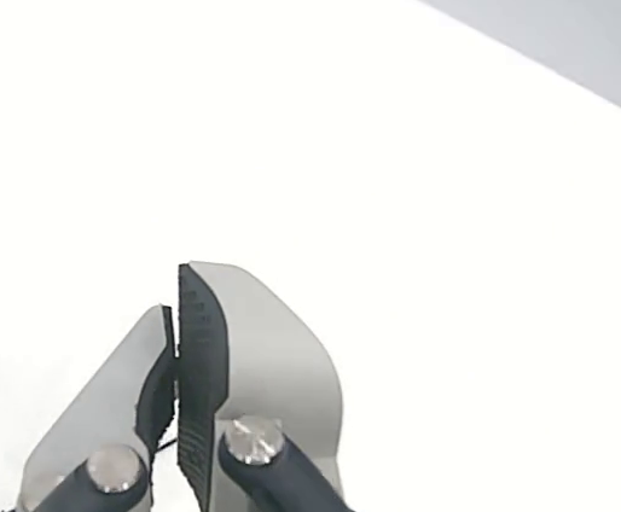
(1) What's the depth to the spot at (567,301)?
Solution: That's 44 centimeters.
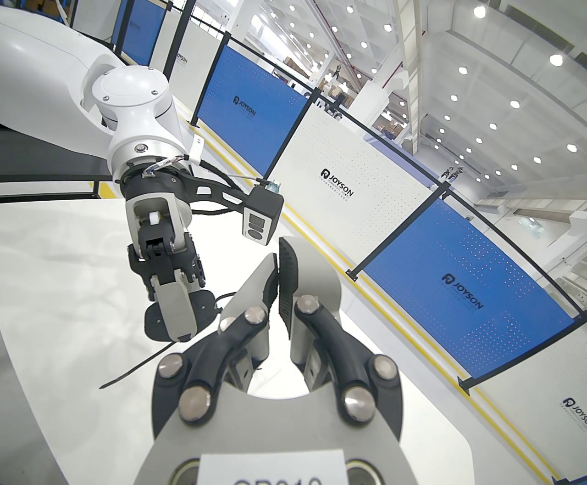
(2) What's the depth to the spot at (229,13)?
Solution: That's 307 centimeters.
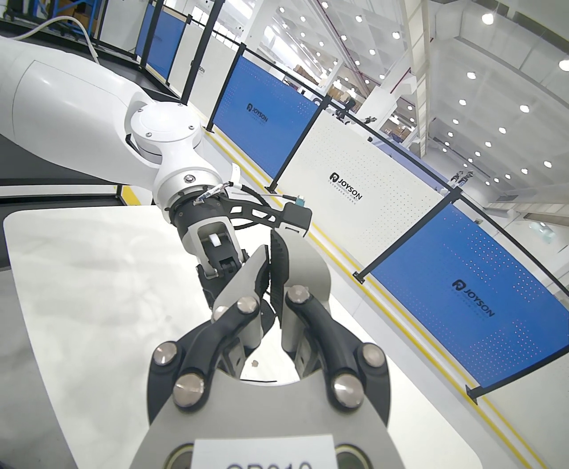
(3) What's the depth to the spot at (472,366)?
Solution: That's 117 centimeters.
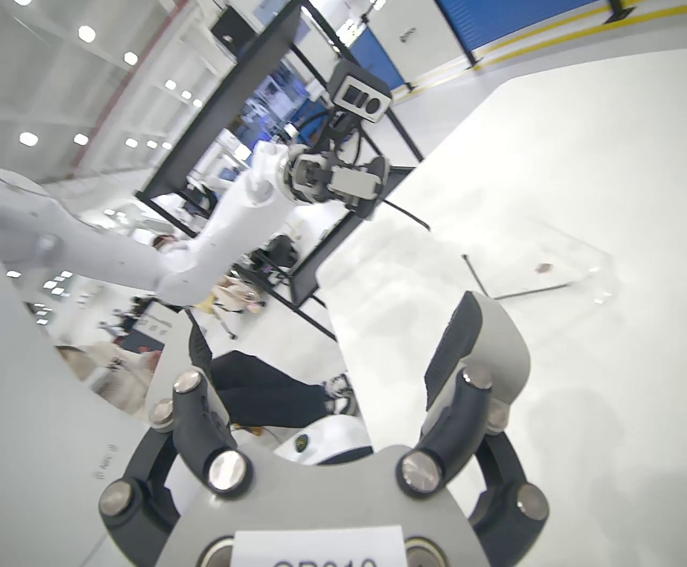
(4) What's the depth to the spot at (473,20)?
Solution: That's 173 centimeters.
